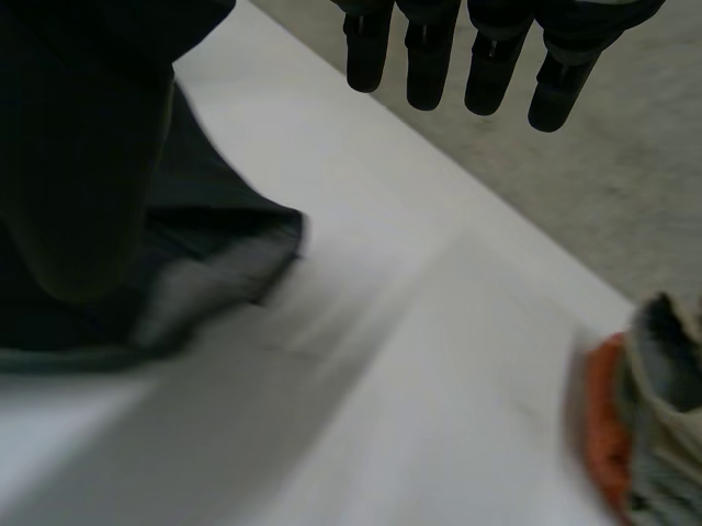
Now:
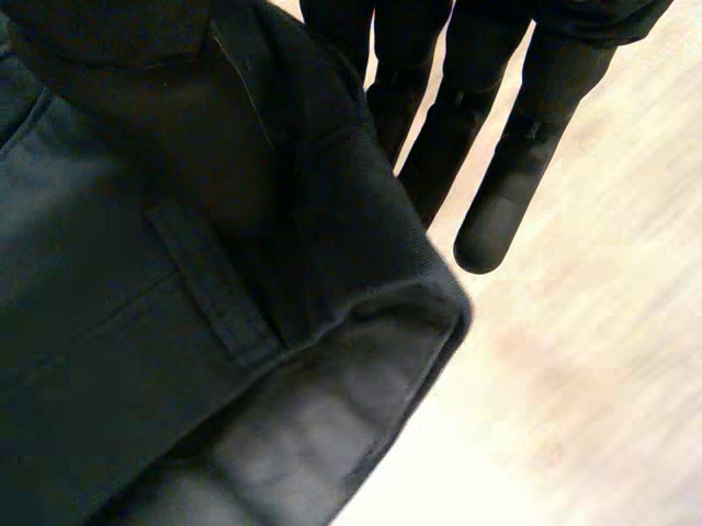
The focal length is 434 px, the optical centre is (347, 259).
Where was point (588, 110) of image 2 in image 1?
out of view
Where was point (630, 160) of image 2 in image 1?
out of view
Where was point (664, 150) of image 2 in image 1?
out of view
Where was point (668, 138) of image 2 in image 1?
out of view
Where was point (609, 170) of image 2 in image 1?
out of view
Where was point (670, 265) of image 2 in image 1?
out of view
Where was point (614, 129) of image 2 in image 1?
out of view
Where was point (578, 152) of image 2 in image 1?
out of view
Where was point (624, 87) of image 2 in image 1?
out of view
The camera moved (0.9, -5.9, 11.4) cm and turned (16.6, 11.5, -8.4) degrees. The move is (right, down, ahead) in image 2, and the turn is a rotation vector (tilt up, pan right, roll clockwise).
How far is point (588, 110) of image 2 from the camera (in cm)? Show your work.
Match in image 1: out of view, so can't triangulate
Estimated depth ~ 47.7 cm
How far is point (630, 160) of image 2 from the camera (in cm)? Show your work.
Match in image 1: out of view, so can't triangulate
Estimated depth ~ 46.4 cm
